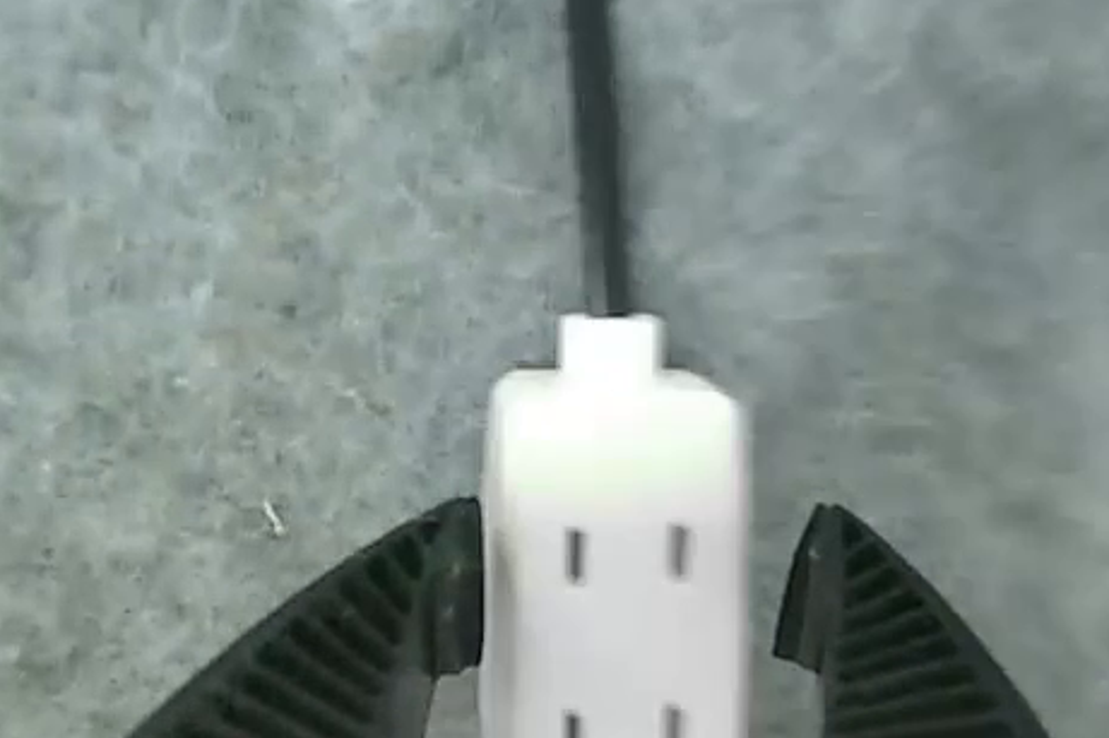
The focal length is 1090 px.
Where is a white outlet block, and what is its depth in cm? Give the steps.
Pixel: (617, 606)
Opposite edges: (484, 562), (746, 562)
Apparent size = 746 − 484 = 262 px
True size ≈ 3.0 cm
Depth = focal length × true size ÷ apparent size = 1090 × 3.0 ÷ 262 = 12.5 cm
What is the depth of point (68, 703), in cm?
13.5
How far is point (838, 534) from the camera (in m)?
0.121
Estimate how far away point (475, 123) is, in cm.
13.1
